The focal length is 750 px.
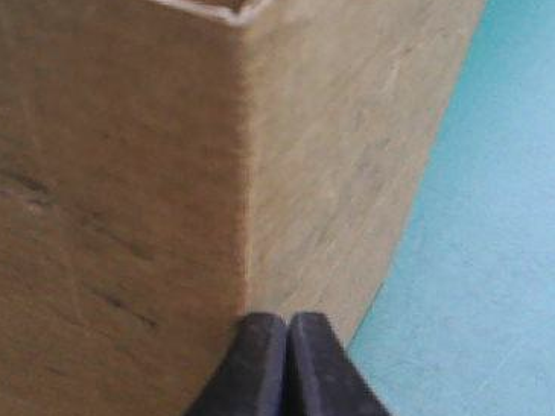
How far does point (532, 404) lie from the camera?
24.7 cm

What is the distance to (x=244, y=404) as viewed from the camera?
9.0cm

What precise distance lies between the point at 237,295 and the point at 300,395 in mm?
26

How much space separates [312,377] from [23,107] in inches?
2.07

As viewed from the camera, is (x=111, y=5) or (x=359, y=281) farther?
(x=359, y=281)

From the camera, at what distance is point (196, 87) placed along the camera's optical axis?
8.6cm

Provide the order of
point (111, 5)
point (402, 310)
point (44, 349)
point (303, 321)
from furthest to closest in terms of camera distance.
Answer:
1. point (402, 310)
2. point (44, 349)
3. point (303, 321)
4. point (111, 5)

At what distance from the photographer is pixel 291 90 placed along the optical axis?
9.5cm

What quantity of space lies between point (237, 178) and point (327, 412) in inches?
1.19

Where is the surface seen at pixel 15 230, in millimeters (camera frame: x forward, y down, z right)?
(127, 4, -44)

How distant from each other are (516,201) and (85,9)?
23.4 cm

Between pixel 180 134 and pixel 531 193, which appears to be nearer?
pixel 180 134

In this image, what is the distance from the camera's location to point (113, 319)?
13.7 cm

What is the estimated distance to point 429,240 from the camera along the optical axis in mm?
277

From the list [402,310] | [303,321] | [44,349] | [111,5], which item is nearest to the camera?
[111,5]

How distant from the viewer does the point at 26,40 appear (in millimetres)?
91

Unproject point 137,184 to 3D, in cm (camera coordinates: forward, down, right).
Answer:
(10.4, -0.3, -1.9)

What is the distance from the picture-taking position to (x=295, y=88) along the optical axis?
3.78 inches

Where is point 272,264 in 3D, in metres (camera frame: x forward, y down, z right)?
(0.122, 0.009, -0.001)

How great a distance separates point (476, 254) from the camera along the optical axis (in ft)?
0.902

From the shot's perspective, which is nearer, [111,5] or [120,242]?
[111,5]
